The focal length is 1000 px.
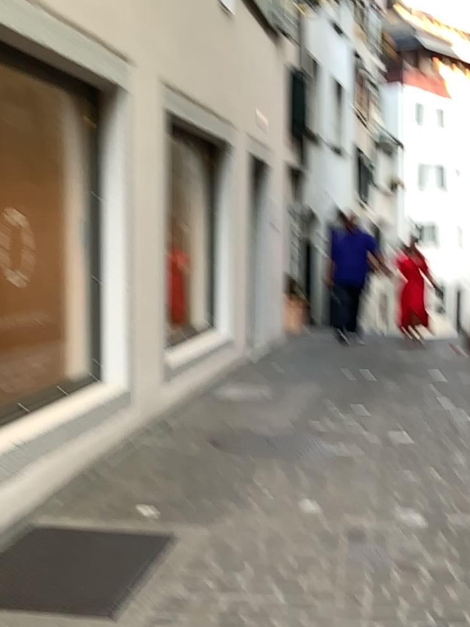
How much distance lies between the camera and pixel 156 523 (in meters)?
4.20

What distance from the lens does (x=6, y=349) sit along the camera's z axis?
3.89 metres

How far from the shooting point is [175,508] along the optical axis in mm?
4389

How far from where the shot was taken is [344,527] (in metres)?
4.15

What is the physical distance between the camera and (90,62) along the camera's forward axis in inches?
177

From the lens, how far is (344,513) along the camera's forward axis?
170 inches

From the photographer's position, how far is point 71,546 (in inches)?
154

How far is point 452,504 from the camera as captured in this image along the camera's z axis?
171 inches

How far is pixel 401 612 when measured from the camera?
131 inches
